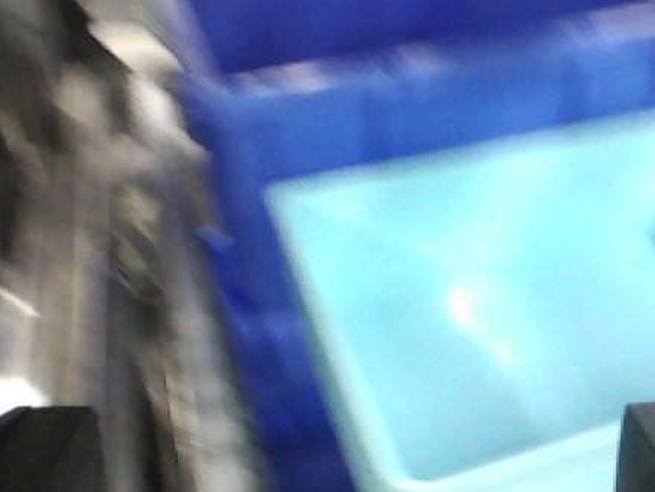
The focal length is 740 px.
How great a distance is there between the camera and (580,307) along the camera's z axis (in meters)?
0.48

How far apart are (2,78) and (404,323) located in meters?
0.60

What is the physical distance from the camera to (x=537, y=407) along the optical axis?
0.42 metres

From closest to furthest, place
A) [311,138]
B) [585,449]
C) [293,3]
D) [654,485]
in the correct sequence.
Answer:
1. [654,485]
2. [585,449]
3. [311,138]
4. [293,3]

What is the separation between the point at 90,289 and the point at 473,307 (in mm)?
301

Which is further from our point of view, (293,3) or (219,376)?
(293,3)

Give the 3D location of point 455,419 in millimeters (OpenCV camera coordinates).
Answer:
(72, 98, 416)

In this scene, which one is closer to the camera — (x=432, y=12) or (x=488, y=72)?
(x=488, y=72)

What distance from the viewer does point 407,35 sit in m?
0.86

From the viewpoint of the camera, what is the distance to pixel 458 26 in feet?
2.76

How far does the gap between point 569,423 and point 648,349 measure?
0.08 metres

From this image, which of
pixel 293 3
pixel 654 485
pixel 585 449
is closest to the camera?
pixel 654 485

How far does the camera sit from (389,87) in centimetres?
43.8

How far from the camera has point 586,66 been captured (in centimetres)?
46.9

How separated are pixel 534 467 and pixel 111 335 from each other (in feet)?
1.18

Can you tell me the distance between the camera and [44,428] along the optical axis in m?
0.11

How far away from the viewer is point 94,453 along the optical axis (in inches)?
4.62

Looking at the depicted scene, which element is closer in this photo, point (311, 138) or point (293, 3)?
point (311, 138)

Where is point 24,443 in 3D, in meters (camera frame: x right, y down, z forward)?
(-0.042, 0.027, 0.105)

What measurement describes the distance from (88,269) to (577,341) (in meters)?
0.39

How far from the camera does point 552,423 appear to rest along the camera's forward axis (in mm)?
411

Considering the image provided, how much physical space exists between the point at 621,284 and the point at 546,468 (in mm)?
263

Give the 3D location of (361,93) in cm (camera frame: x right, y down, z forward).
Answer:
(2.0, -9.0, 43.4)
